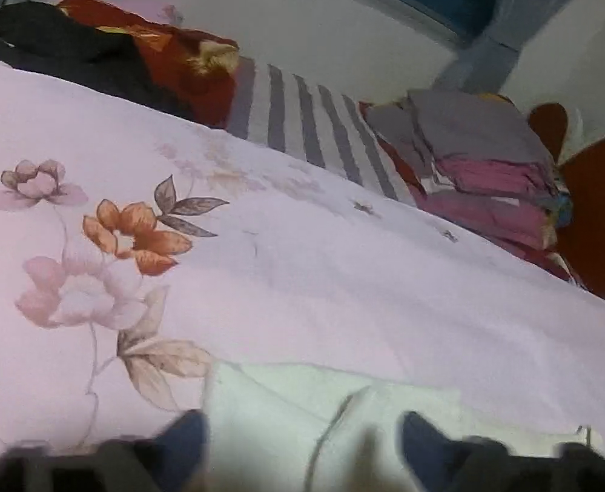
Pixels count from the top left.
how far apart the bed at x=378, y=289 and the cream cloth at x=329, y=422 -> ~4.4 in
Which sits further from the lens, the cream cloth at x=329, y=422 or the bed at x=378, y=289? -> The bed
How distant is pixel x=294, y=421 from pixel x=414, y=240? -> ~8.8 in
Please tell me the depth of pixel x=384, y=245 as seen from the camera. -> ~12.6 in
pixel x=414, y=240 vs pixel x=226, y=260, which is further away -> Pixel x=414, y=240
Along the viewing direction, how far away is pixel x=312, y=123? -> ~50.8 in
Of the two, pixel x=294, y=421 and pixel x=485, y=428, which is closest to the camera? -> Pixel x=294, y=421
